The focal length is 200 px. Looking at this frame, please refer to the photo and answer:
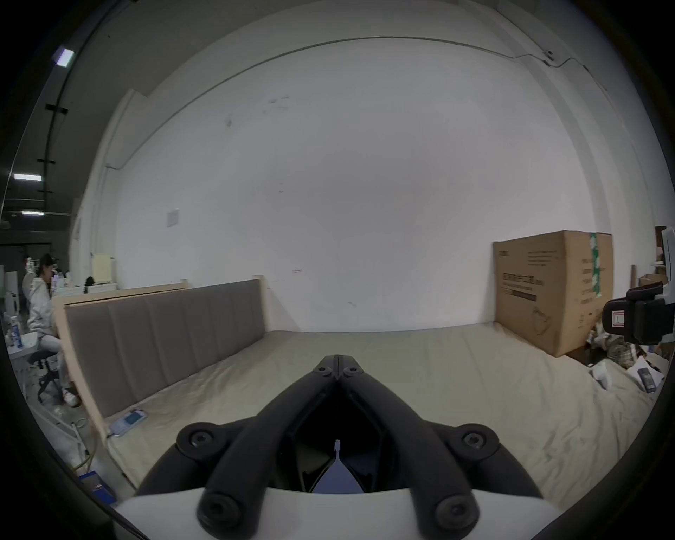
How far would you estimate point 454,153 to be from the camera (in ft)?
3.25

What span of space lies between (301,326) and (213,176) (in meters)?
1.46

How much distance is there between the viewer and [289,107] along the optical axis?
3.983 feet

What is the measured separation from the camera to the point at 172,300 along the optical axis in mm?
597

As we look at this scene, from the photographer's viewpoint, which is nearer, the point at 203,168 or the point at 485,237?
the point at 485,237

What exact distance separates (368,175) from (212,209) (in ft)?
4.13

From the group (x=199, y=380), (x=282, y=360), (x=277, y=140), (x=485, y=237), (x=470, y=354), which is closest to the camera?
(x=199, y=380)

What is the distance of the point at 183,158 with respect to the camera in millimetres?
1490

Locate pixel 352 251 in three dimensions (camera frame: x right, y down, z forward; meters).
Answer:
(0.086, -0.113, 1.171)

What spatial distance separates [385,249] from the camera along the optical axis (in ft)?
3.71

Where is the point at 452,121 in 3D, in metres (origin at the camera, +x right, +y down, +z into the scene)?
(0.786, -1.025, 0.967)

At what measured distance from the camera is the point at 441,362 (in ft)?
2.18

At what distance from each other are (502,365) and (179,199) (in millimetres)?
2633

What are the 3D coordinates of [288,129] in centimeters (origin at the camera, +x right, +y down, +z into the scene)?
(-36.8, -106.1, 122.1)

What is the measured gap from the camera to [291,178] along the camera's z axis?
1.23 m

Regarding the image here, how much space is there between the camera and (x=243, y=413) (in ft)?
1.44

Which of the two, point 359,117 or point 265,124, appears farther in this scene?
point 265,124

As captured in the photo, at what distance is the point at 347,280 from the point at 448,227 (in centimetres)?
68.4

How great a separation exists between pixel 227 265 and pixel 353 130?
132.7 cm

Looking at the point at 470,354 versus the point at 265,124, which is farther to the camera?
the point at 265,124

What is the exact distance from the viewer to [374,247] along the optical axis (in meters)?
1.14

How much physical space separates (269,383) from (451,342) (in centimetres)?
82.0

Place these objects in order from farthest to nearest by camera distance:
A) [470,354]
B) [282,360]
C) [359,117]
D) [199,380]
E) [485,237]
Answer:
[359,117], [485,237], [282,360], [470,354], [199,380]
